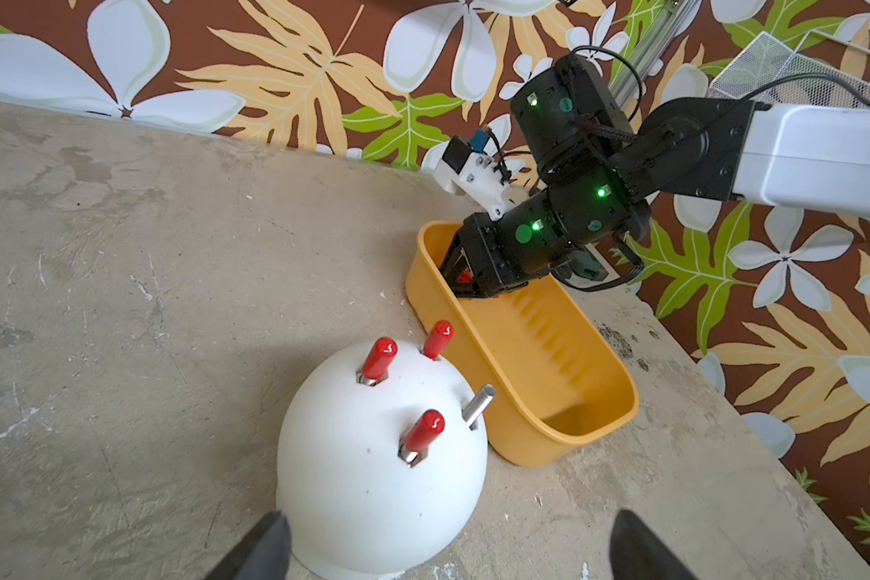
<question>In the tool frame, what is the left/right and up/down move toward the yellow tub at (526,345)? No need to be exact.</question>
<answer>right by 0.08 metres / down by 0.18 metres</answer>
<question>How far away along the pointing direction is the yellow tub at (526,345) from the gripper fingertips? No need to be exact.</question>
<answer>approximately 0.35 metres</answer>
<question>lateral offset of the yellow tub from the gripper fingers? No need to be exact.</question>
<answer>right by 0.08 metres</answer>
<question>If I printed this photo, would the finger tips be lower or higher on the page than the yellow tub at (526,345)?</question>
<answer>lower</answer>
